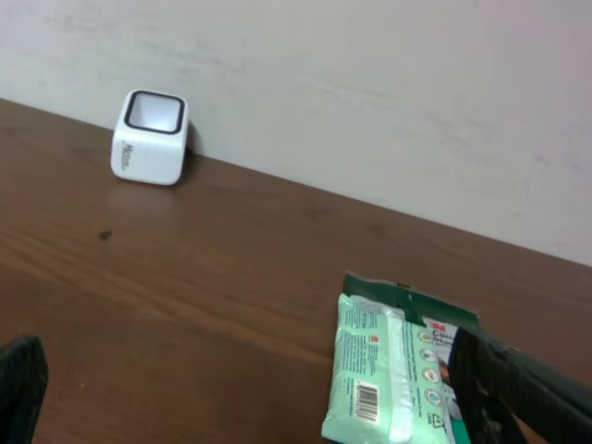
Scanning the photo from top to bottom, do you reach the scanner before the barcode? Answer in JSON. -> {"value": "yes"}
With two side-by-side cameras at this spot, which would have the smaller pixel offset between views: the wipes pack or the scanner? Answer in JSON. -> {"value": "the scanner"}
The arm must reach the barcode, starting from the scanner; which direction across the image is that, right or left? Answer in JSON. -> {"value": "right"}
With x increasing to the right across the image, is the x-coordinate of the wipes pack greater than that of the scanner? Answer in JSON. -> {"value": "yes"}
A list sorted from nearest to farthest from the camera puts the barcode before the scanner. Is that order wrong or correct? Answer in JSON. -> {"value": "correct"}
